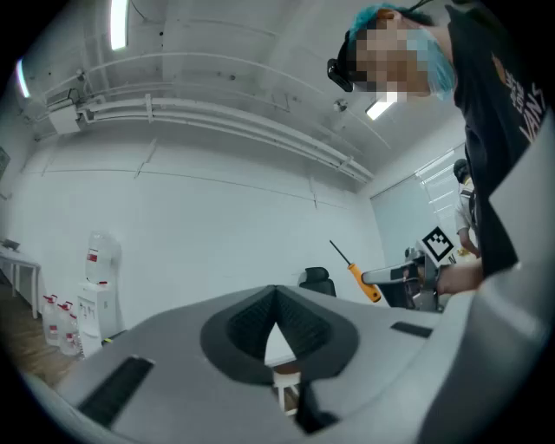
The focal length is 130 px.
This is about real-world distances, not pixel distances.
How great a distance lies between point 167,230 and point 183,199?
0.365m

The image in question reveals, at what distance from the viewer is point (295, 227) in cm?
172.4

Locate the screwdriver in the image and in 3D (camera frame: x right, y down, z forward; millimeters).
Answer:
(358, 274), at (181, 118, 253)

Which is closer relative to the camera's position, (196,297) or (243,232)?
(196,297)

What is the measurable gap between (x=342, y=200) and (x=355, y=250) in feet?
3.265

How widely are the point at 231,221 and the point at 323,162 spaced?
5.637ft

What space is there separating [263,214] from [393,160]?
111.37 inches

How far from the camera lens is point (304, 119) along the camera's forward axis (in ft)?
5.656

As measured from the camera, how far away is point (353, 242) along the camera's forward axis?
85.22 inches

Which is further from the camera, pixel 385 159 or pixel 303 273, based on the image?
pixel 385 159

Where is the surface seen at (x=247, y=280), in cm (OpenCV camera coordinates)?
(-30.5, 60.2, 125.0)

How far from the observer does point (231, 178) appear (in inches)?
61.90

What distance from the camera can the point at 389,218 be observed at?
2.073 metres

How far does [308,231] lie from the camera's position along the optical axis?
179.1 centimetres

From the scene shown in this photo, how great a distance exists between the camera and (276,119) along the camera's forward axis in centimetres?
203.1

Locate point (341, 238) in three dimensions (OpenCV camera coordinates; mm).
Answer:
(1065, 290, 2047)

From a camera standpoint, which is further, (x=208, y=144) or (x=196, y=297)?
(x=208, y=144)

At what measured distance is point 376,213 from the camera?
2326mm
